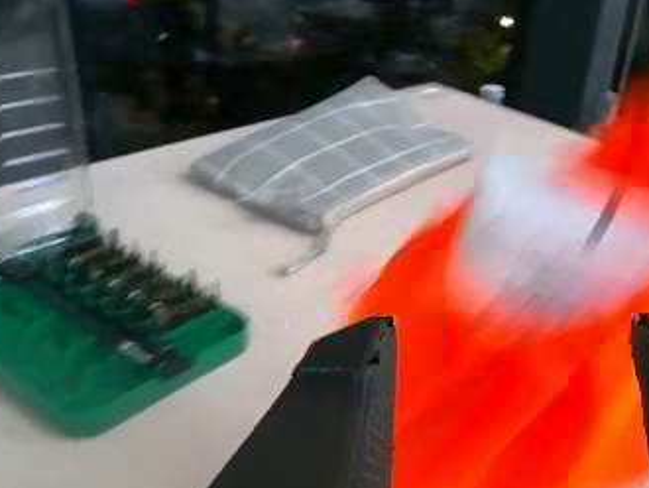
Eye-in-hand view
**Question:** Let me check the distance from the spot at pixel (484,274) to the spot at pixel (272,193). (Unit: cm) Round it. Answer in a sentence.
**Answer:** A string stretched from the spot at pixel (484,274) to the spot at pixel (272,193) would measure 38 cm.

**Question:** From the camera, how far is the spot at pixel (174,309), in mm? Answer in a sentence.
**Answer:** Relative to the camera, the spot at pixel (174,309) sits at a depth of 405 mm.

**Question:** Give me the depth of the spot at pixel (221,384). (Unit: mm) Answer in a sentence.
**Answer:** Looking through the camera, the spot at pixel (221,384) is about 374 mm away.

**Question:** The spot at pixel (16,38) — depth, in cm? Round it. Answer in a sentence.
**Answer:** The distance from the camera to the spot at pixel (16,38) is 42 cm.

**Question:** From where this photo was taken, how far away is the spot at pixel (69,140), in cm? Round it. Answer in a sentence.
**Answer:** The distance from the camera to the spot at pixel (69,140) is 46 cm.

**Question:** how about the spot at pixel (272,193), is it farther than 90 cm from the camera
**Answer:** No

